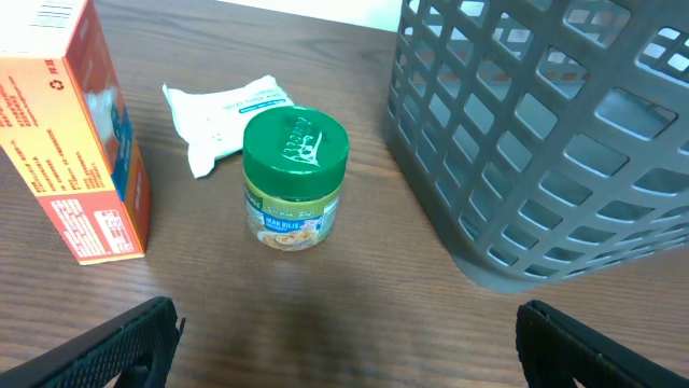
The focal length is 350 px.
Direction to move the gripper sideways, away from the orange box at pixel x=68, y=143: right.
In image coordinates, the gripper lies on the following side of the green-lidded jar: right.
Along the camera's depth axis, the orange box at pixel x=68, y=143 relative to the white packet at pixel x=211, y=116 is closer.
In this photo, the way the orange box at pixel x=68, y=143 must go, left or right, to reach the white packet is right.
